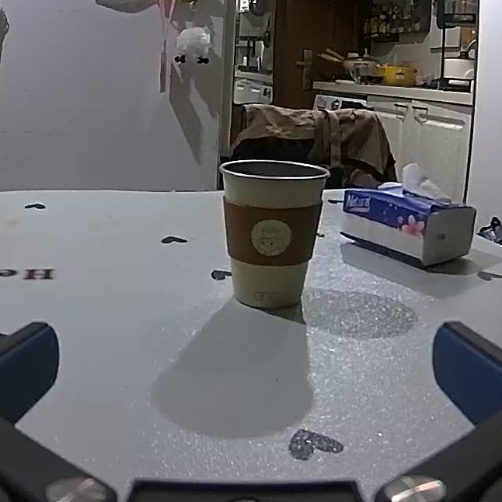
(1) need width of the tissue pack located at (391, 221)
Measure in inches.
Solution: 2.5 inches.
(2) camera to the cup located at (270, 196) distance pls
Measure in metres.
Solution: 0.425 metres.
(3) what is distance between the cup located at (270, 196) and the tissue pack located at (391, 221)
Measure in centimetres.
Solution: 20.1 centimetres.
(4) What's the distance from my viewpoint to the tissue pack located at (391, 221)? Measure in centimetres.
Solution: 57.7 centimetres.
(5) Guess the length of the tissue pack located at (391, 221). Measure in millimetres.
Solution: 144 millimetres.
